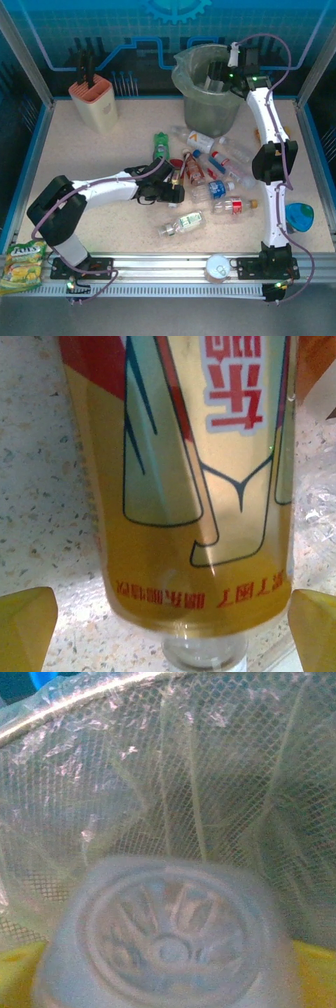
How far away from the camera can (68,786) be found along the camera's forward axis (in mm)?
154

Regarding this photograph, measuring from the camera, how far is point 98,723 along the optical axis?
134 mm

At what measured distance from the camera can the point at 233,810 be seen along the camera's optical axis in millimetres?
160

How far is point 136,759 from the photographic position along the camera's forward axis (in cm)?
14.6

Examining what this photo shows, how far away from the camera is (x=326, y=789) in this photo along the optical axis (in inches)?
4.74

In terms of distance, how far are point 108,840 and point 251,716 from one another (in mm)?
105

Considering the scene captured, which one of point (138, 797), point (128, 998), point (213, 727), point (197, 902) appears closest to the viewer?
point (128, 998)

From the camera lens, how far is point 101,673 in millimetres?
125

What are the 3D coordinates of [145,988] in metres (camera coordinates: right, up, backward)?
(-0.006, -0.040, -0.084)

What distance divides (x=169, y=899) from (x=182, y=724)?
7.2 cm

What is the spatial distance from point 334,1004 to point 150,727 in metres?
0.115

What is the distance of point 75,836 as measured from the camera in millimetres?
174

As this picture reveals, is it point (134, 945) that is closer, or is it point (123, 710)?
point (134, 945)

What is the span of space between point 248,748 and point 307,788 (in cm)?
2.8

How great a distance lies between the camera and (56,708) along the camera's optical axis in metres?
0.131

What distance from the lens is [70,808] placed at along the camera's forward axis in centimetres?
16.2

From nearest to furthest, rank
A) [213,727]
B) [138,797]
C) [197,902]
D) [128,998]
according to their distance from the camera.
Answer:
[128,998] → [197,902] → [213,727] → [138,797]

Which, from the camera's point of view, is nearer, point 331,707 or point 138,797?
point 331,707

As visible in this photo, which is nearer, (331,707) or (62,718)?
(331,707)

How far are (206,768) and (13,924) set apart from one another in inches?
5.17

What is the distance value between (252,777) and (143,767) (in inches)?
1.97

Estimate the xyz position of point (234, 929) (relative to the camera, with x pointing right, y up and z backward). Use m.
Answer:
(0.020, -0.027, -0.096)

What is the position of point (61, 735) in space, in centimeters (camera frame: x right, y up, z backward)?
(-4.7, 4.6, -13.7)
